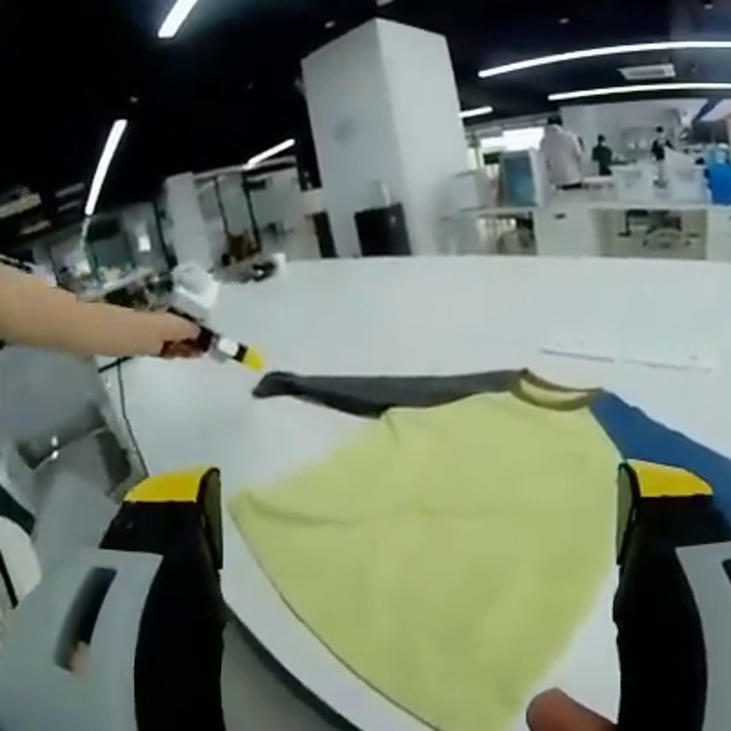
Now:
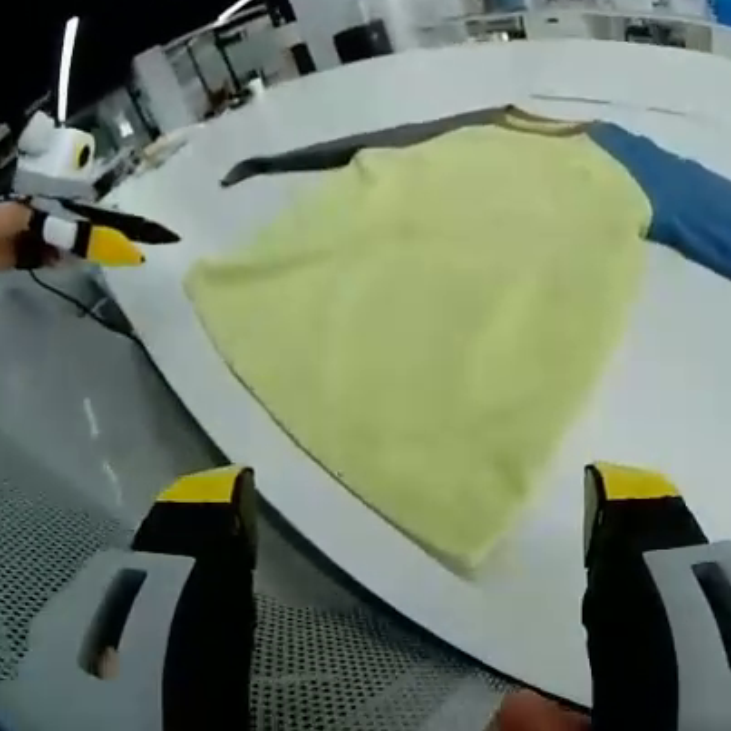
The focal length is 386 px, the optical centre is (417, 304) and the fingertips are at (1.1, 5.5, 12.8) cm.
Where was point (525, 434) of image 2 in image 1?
[520, 667]
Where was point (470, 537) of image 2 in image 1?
[480, 729]
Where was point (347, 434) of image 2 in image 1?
[391, 669]
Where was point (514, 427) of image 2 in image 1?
[513, 667]
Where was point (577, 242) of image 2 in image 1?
[570, 531]
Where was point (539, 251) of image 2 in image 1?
[539, 540]
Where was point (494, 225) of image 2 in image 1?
[505, 514]
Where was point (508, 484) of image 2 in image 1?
[506, 702]
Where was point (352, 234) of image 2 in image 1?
[387, 505]
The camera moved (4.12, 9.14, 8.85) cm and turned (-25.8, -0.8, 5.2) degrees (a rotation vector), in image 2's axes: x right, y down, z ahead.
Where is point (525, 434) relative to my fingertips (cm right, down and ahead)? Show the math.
Match in image 1: (520, 667)
Lens distortion: too large to triangulate
Estimated depth ≈ 16.5 cm
Right of the camera ≈ 5.0 cm
Down from the camera ≈ 6.0 cm
Offset = (right, down, depth) - fingertips = (5.0, 6.0, 16.5) - (1.1, 5.5, 12.8) = (3.9, 0.5, 3.7) cm
Between the fingers? no
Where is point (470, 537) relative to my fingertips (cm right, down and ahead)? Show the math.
Match in image 1: (480, 729)
Lens distortion: too large to triangulate
Estimated depth ≈ 13.8 cm
Right of the camera ≈ 2.2 cm
Down from the camera ≈ 9.7 cm
Offset = (right, down, depth) - fingertips = (2.2, 9.7, 13.8) - (1.1, 5.5, 12.8) = (1.1, 4.2, 1.0) cm
Between the fingers? no
